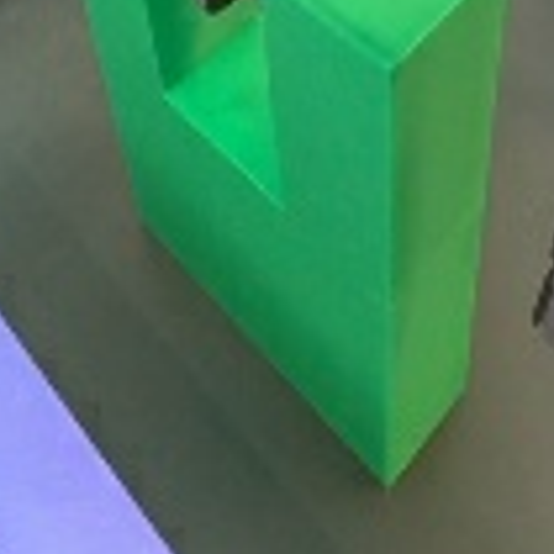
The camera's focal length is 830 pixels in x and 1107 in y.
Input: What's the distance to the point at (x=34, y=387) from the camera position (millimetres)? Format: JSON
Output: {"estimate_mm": 158}
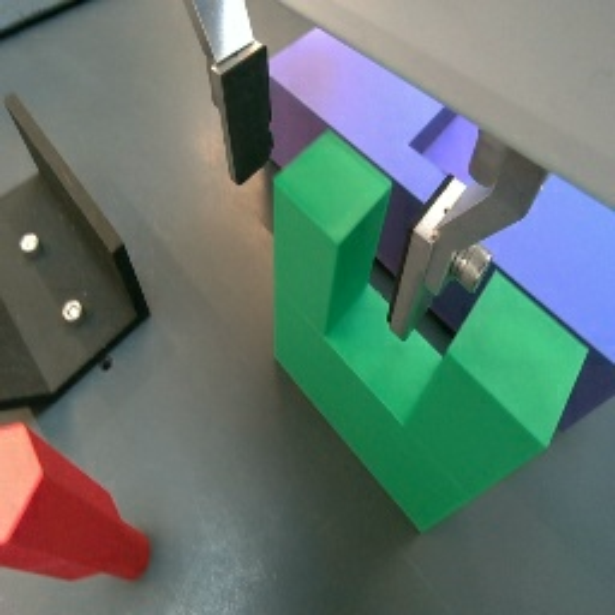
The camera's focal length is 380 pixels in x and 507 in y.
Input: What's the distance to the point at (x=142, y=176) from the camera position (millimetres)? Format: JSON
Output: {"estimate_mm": 263}
